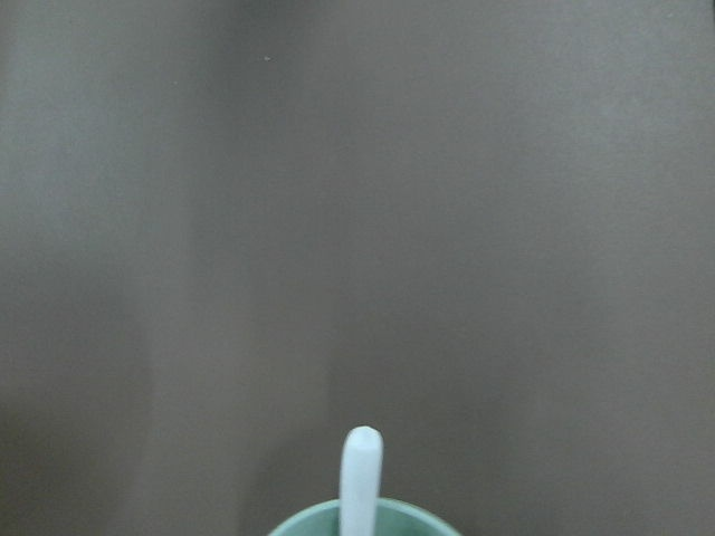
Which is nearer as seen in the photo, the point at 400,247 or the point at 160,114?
the point at 400,247

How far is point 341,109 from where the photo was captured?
34.0cm

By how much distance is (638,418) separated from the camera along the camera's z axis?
0.27 meters

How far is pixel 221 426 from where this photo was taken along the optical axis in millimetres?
318

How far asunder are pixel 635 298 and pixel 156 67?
35.7cm

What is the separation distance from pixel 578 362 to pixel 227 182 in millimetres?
244

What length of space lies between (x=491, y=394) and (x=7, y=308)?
0.34m

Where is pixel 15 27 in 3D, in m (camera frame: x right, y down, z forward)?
(-0.288, -0.200, 0.429)

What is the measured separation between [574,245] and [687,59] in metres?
0.12

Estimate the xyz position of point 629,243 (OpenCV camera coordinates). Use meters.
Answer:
(0.148, -0.012, 0.282)

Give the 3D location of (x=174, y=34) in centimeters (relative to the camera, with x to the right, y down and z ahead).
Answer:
(-13.8, -17.4, 38.6)

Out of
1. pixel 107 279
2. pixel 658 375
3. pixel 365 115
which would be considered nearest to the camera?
pixel 658 375

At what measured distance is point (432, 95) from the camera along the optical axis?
32.6 cm

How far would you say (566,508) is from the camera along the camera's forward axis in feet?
0.87

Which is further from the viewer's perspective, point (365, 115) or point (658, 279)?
point (365, 115)

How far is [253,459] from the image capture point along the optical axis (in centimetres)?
30.9

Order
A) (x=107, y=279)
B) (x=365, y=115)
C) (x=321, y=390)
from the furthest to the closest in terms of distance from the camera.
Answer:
1. (x=107, y=279)
2. (x=365, y=115)
3. (x=321, y=390)

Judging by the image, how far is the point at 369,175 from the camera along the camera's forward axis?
0.33m

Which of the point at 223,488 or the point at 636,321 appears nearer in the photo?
the point at 636,321

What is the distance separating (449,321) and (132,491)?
22.5 centimetres

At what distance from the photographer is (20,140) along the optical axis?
1.323ft

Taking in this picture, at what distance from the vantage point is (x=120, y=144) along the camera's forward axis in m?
0.38

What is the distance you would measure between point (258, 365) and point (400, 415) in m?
0.09
